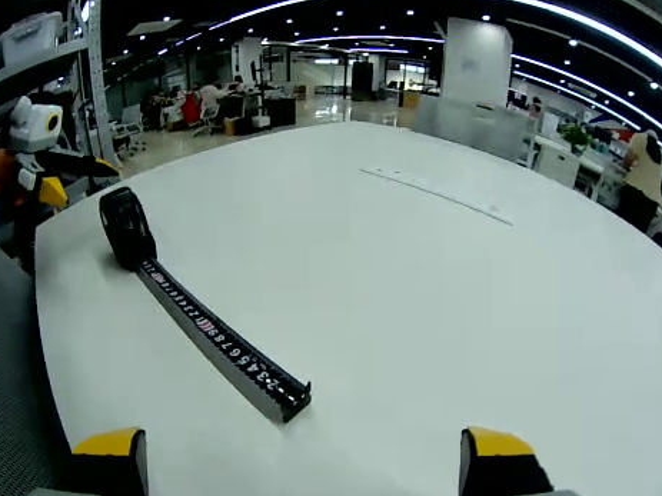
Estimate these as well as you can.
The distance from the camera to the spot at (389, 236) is thirty-seven centimetres.
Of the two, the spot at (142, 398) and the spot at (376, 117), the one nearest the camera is the spot at (142, 398).
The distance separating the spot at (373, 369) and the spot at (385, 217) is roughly twenty-five centimetres.
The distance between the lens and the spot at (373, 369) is twenty centimetres.
